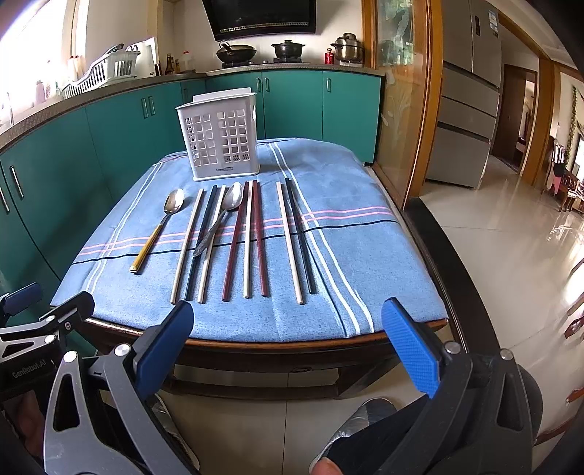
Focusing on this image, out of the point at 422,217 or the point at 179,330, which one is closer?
the point at 179,330

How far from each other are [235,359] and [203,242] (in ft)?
0.480

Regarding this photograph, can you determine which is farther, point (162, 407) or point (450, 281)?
point (450, 281)

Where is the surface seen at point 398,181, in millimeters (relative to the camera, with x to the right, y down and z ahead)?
(667, -336, 1223)

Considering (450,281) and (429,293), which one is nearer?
(429,293)

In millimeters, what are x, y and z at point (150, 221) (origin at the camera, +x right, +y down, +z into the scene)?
(-225, -25, 317)

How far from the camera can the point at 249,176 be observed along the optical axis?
41.9 centimetres

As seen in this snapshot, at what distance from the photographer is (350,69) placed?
1.182 m

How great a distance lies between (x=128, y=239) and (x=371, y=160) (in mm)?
1740

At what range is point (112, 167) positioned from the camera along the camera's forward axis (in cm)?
62.3

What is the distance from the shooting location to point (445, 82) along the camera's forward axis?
3.240 feet

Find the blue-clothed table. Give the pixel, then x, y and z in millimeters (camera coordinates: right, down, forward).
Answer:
[365,263], at (87, 30, 244)

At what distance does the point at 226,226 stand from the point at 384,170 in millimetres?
1458

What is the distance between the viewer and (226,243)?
0.276 m

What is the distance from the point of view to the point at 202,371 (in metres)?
0.564

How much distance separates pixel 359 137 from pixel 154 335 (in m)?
1.756

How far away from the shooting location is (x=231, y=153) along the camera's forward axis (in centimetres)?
39.0

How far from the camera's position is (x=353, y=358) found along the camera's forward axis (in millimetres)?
193
